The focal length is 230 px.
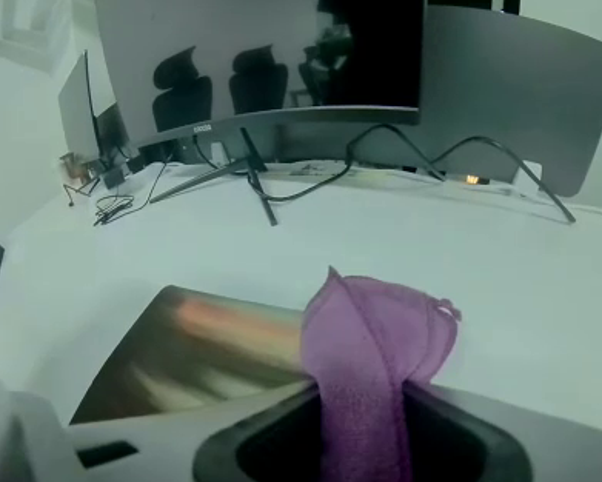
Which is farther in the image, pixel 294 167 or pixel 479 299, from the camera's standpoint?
pixel 294 167

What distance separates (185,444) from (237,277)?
16.6 centimetres

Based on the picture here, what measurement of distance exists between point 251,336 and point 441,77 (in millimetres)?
357

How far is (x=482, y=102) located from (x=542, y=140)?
0.327 ft

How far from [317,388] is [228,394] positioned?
0.212 ft

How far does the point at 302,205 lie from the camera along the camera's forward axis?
12.09 inches

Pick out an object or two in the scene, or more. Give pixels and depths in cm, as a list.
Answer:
- purple cloth [374, 351]: 8.7 cm

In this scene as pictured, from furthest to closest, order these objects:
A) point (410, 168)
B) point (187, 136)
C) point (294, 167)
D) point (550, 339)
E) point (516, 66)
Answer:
point (294, 167) > point (187, 136) > point (410, 168) > point (516, 66) > point (550, 339)

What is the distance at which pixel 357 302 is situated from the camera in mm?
104

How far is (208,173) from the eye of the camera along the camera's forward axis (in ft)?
1.46

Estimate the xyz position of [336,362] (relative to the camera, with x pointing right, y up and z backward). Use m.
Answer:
(0.013, -0.053, -0.093)

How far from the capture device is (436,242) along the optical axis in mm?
197

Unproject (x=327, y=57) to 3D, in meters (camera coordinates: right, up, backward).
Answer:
(0.015, 0.174, -0.195)

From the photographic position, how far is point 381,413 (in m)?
0.07

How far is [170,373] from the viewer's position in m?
0.14

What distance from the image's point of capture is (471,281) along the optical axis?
0.490ft

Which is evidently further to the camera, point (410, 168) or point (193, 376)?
point (410, 168)

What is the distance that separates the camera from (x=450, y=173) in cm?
30.3
